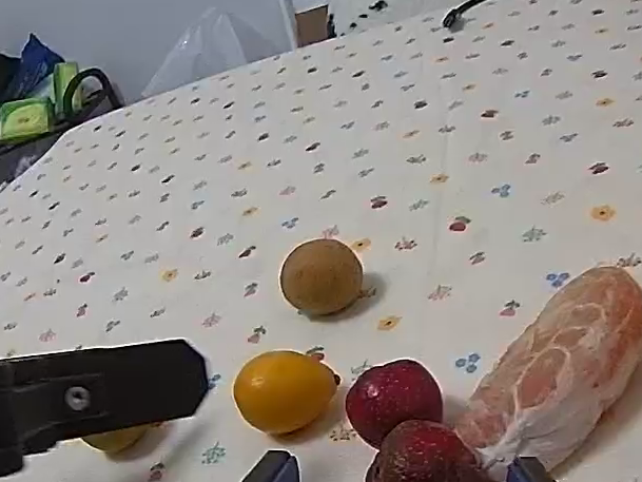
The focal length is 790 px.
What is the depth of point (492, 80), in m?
0.38
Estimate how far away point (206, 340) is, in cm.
27.5
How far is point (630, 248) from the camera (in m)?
0.24
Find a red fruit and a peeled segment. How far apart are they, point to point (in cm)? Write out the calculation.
Red fruit: pixel (397, 392), depth ≈ 19.5 cm
Peeled segment: pixel (567, 368), depth ≈ 18.0 cm
Difference across the image ≈ 4.0 cm
Depth difference = 19.5 − 18.0 = 1.5 cm
Total distance = √(difference across the image² + depth difference²) = √(4.0² + 1.5²) = 4.3 cm
